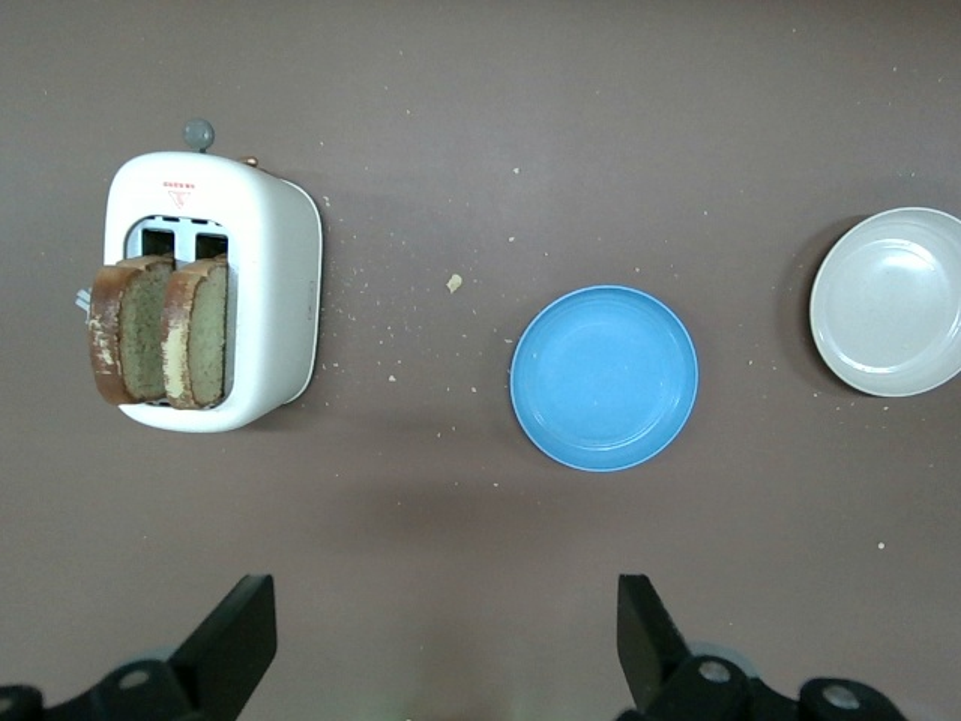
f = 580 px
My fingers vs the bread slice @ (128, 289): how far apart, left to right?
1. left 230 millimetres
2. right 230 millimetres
1.
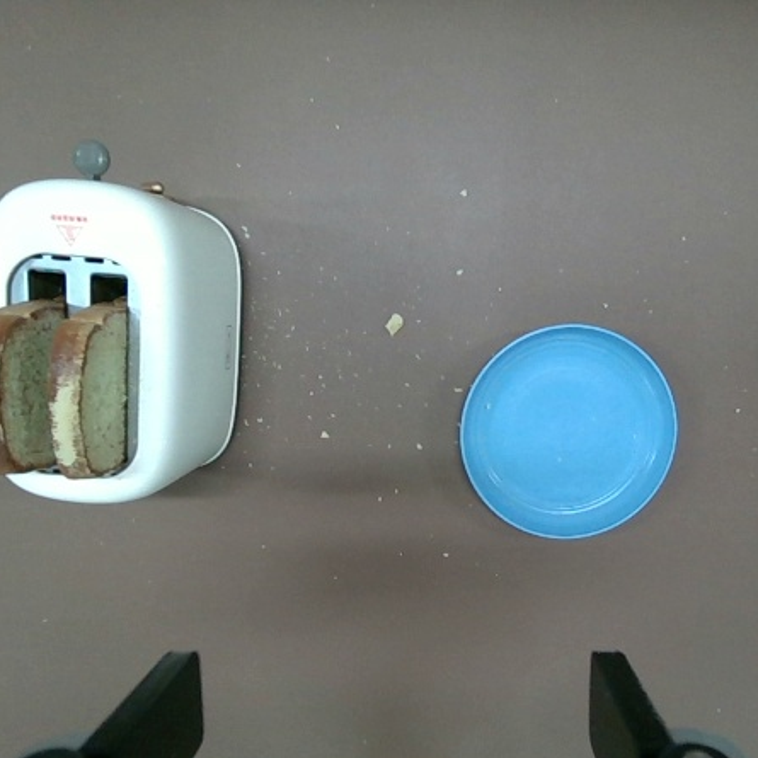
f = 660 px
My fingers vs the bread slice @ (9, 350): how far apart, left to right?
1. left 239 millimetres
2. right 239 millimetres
1.
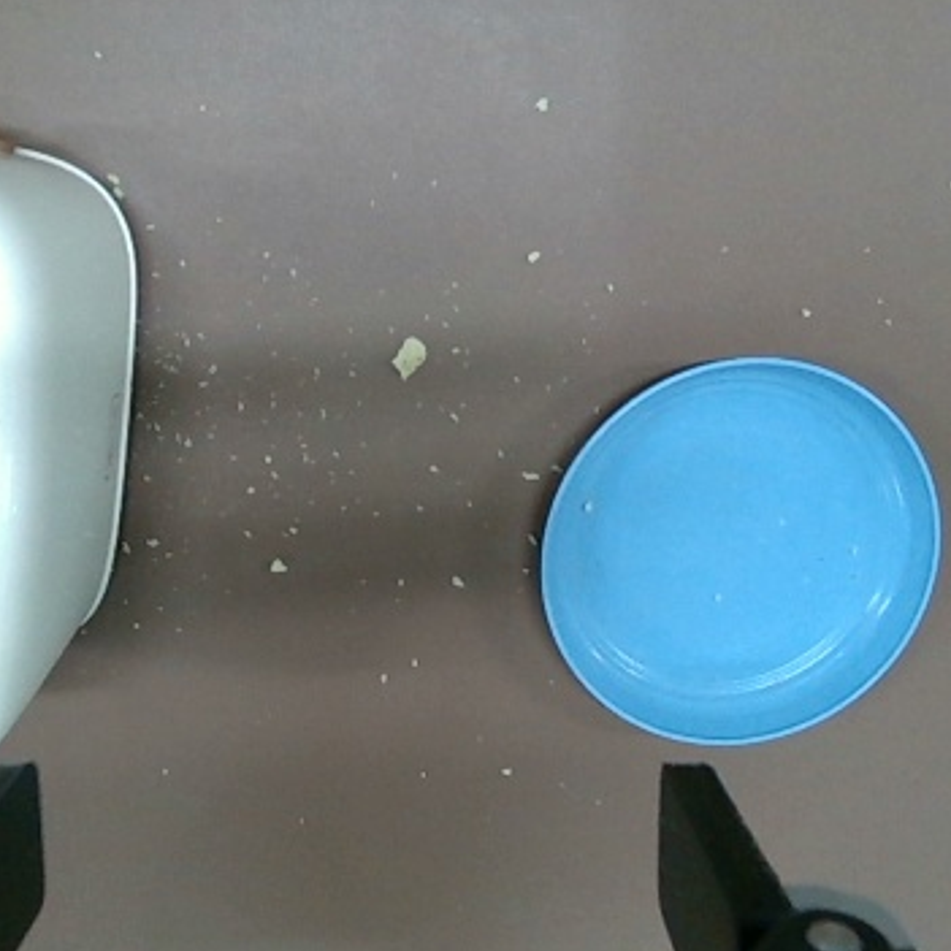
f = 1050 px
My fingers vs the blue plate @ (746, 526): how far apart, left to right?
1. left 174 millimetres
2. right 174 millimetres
2.
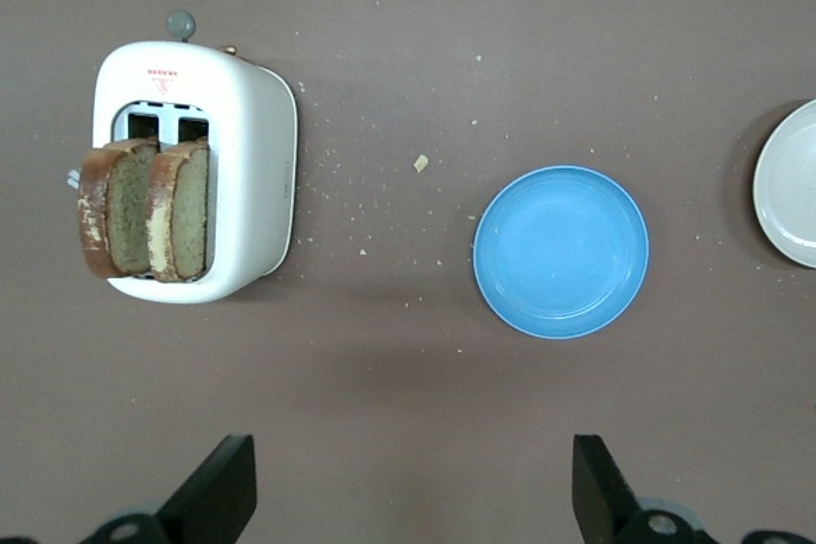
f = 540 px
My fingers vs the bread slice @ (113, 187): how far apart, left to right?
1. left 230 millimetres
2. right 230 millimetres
1.
